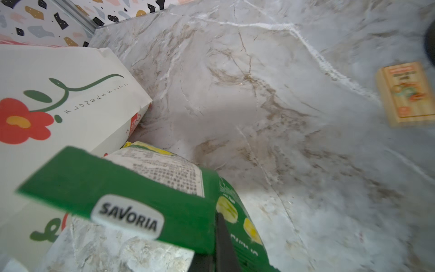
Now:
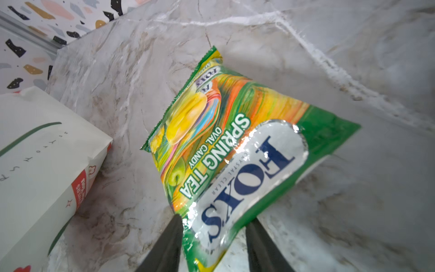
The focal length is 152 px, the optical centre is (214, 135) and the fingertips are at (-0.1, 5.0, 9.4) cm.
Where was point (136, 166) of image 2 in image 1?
[173, 119]
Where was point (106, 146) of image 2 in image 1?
[149, 103]
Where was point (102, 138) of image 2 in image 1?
[146, 97]
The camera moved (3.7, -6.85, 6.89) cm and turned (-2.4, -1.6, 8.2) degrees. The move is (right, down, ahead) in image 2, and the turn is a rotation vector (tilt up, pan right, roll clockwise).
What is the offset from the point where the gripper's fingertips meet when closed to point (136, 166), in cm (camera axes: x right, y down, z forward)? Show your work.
Match in image 1: (173, 119)
Lens distortion: small, but non-square pixels can throw off triangulation
Estimated depth ≈ 21.3 cm
Right of the camera ≈ -10.9 cm
Down from the camera ≈ 4.0 cm
Offset = (right, down, depth) - fingertips = (-10.9, 4.0, 21.3) - (-0.1, 5.0, 9.4) = (-10.8, -1.0, 11.9) cm
If I closed now, would that point be between the fingertips? no
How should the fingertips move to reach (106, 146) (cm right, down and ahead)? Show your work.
Match in image 1: (149, 103)
Lens distortion: small
Without the rotation = (149, 103) rotated by (2.4, 1.6, -8.2) degrees = (149, 106)
Disparity in x = 149 - 106 = 43 px
Pixels from centre = 149 - 214 = -65 px
Depth = (focal length * move right - pixels from centre * move ahead) / disparity = (152 * 3.7 - (-65) * 6.89) / 43 = (562.4 - (-447.85)) / 43 = 1010.25 / 43 = 23.5 cm
Right of the camera = (x - centre x) * depth / focal length = (106 - 214) * 23.5 / 152 = -16.7 cm
Down from the camera = (y - centre y) * depth / focal length = (146 - 135) * 23.5 / 152 = 1.7 cm
Offset = (right, down, depth) - fingertips = (-16.7, 1.7, 23.5) - (-0.1, 5.0, 9.4) = (-16.6, -3.3, 14.1) cm
If I closed now, would that point be between the fingertips? no
